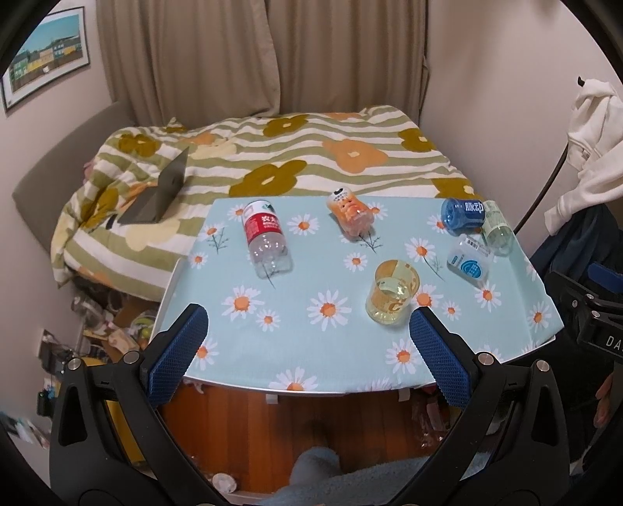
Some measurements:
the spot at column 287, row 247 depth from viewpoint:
43.2 centimeters.
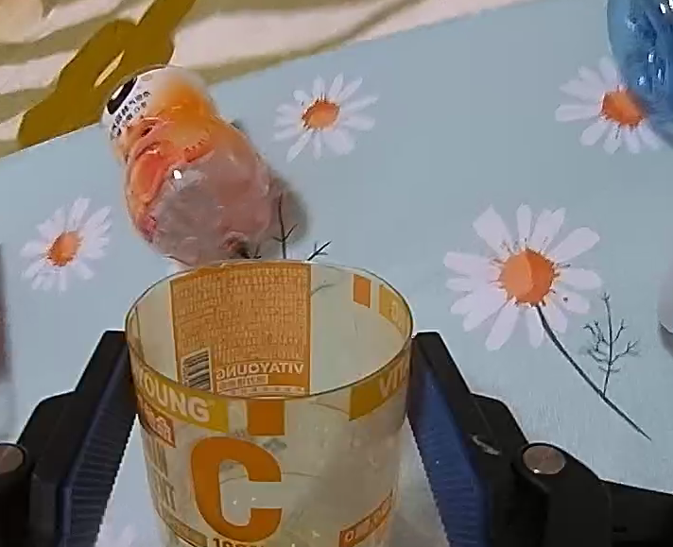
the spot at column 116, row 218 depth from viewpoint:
28.8 centimeters.
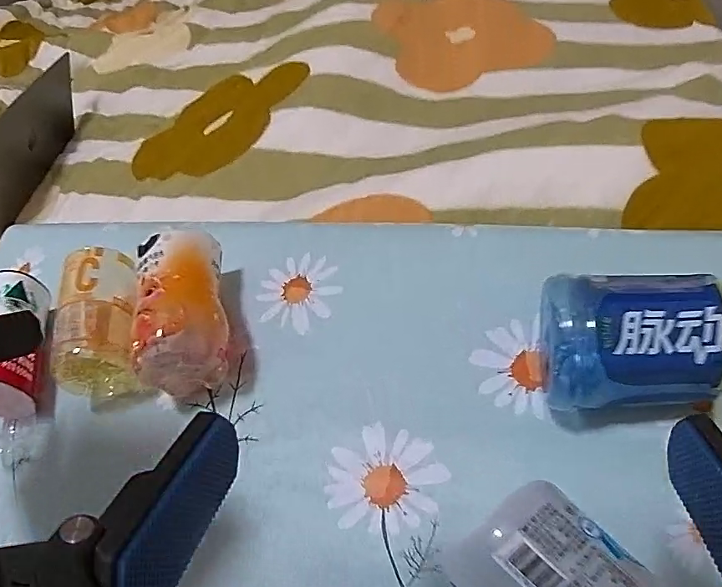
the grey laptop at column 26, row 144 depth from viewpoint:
75.1 centimeters.
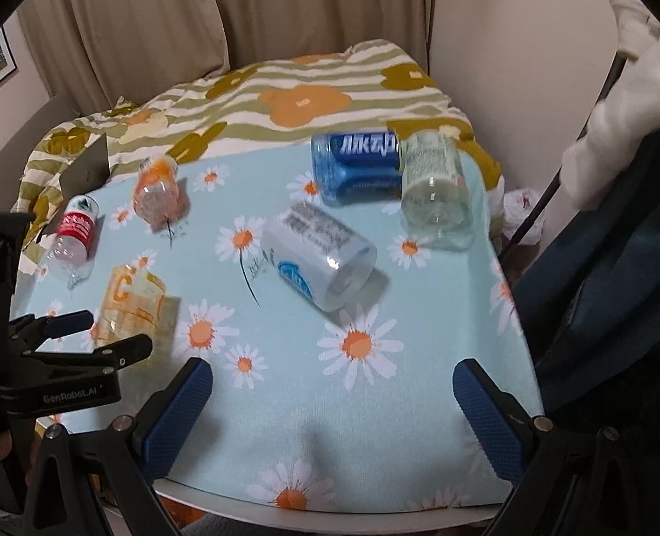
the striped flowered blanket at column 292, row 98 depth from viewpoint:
81.5 centimeters.
